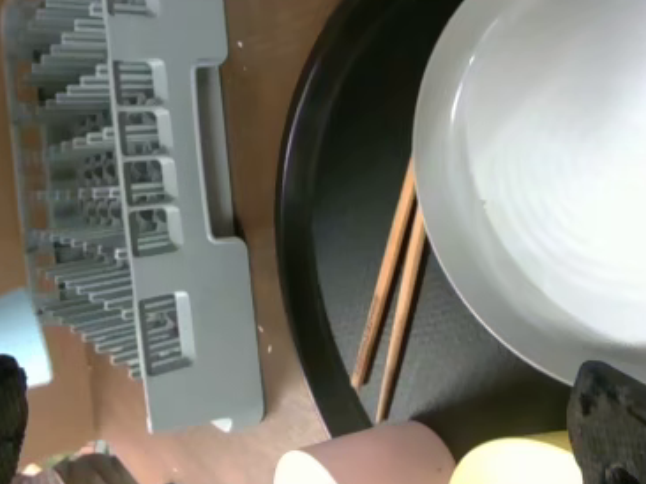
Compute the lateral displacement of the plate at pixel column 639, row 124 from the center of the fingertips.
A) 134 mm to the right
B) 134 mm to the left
A
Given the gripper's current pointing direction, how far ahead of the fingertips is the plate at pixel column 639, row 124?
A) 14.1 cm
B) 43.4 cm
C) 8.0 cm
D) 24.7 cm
A
